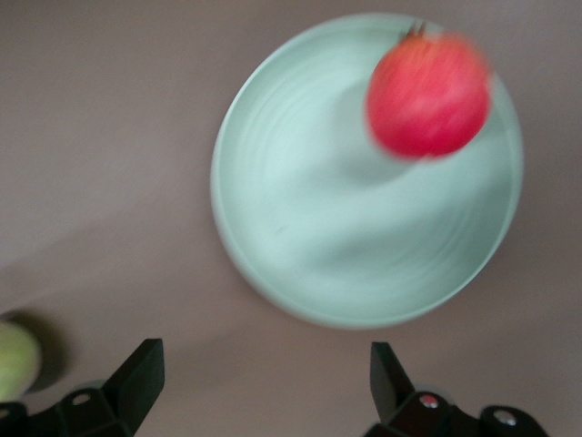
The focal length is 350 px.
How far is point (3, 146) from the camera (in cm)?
29.2
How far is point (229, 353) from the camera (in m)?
0.32
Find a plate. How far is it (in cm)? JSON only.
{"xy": [355, 237], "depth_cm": 29.2}
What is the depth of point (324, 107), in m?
0.28
